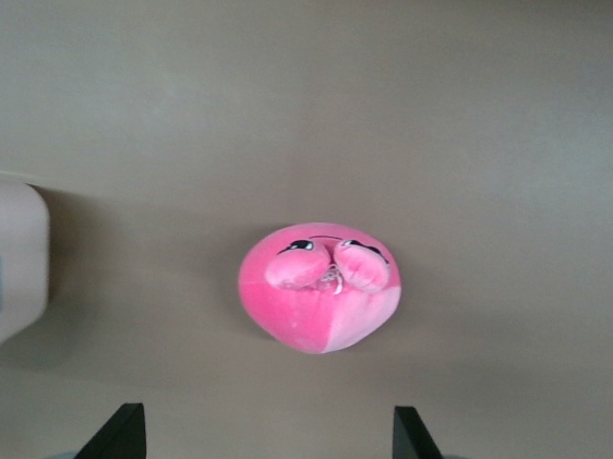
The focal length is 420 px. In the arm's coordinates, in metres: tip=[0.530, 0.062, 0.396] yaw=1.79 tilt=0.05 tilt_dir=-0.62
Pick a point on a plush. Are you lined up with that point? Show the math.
Plush: at (319, 284)
Going straight down, the gripper lands at: (298, 286)
Error right in the image ≈ 0.020 m
Error up in the image ≈ 0.005 m
Image right, in the arm's axes = (cos(yaw), sin(yaw)) = (cos(1.79), sin(1.79)) = (-0.217, 0.976)
Image up, in the arm's axes = (-sin(yaw), cos(yaw)) = (-0.976, -0.217)
Move = error right · image right + error up · image up = 0.020 · (-0.217, 0.976) + 0.005 · (-0.976, -0.217) = (-0.009, 0.018) m
Target = tip + move = (0.530, 0.062) + (-0.009, 0.018) = (0.521, 0.080) m
Length of the move = √((-0.009)² + 0.018²) = 0.02012 m
Lined up (within 0.02 m)? 0.02012 ≥ 0.02, so no
